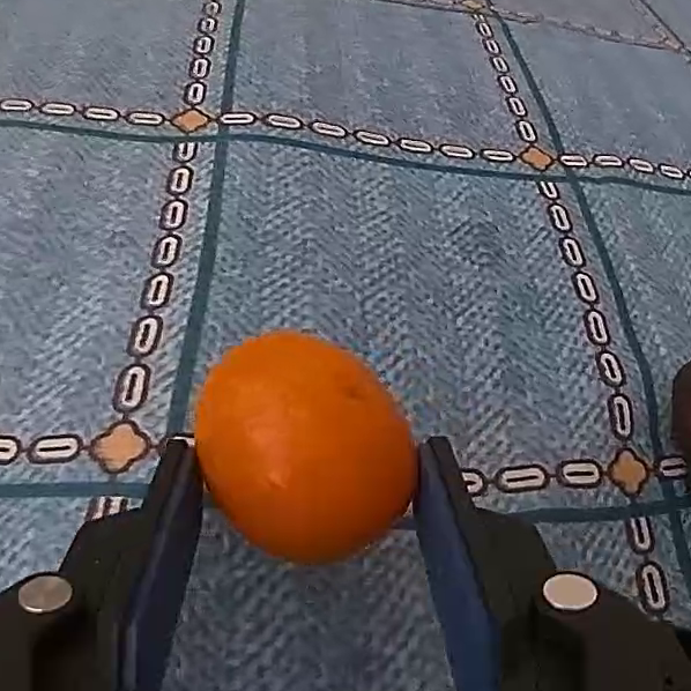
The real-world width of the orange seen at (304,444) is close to 1.3 in.
